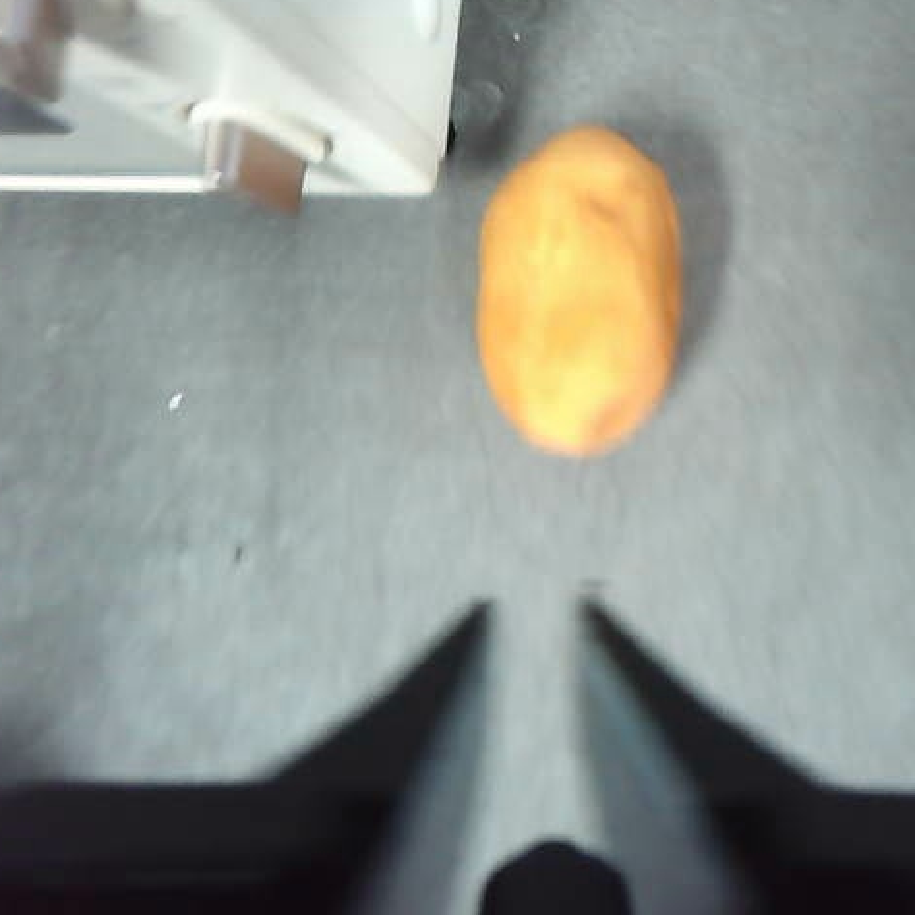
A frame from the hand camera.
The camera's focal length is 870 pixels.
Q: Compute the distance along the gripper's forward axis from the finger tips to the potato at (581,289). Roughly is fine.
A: 120 mm.
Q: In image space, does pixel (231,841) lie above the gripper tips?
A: No.
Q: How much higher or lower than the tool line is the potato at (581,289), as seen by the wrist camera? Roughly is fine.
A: Up: 27 mm.
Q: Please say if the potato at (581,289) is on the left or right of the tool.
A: Right.
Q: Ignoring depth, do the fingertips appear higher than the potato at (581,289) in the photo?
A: No.
